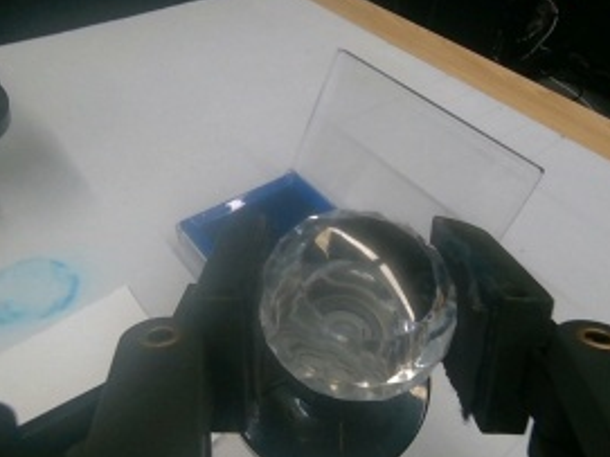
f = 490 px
**Question:** Please report the distance between the lens and the spot at x=548, y=287. Use a full sentence.
**Answer:** From where the picture was taken, the spot at x=548, y=287 is about 28.7 centimetres away.

**Question:** Is the spot at x=118, y=43 or the spot at x=390, y=158 the nearer one? Use a full sentence.
**Answer:** In the comparison between the spot at x=118, y=43 and the spot at x=390, y=158, the closer to the camera is the spot at x=390, y=158.

**Question:** Give me the depth of the spot at x=59, y=449. Use a full sentence.
**Answer:** In camera coordinates, the spot at x=59, y=449 has a depth of 6.1 centimetres.

